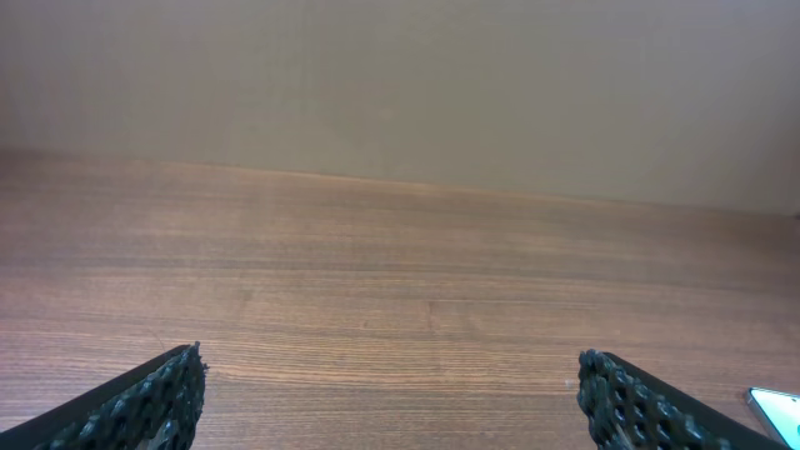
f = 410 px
the phone in-plane gripper correction (inches; positive means right and down) = 12, 8
forward fingertip travel left to the phone (inches) = 6
